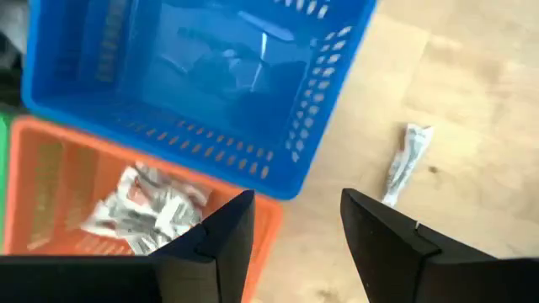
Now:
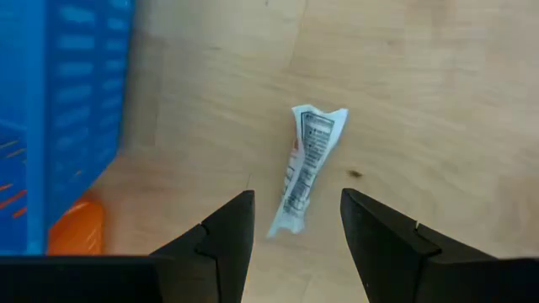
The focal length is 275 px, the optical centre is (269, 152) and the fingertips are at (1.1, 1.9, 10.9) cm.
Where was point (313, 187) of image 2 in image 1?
[409, 176]
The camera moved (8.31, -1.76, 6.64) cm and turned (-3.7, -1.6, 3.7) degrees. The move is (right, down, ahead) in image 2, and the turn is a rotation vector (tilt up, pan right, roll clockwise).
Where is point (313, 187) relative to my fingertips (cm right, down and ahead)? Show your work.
Same point in image 1: (409, 176)
Lens distortion: small
With the camera's turn undone = (409, 176) rotated by (3.7, 1.6, -3.7) degrees = (419, 149)
Parallax in x = 419 − 313 = 106 px
Pixels from centre = 419 − 269 = 150 px
Depth = (focal length × move right − pixels from centre × move ahead) / parallax = (275 × 8.31 − 150 × 6.64) / 106 = (2285.25 − 996) / 106 = 1289.25 / 106 = 12.2 cm
Right of the camera = (x − centre x) × depth / focal length = (313 − 269) × 12.2 / 275 = 2.0 cm
Down from the camera = (y − centre y) × depth / focal length = (187 − 152) × 12.2 / 275 = 1.6 cm
Offset = (right, down, depth) − fingertips = (2.0, 1.6, 12.2) − (1.1, 1.9, 10.9) = (0.9, -0.3, 1.3) cm
Between the fingers? maybe
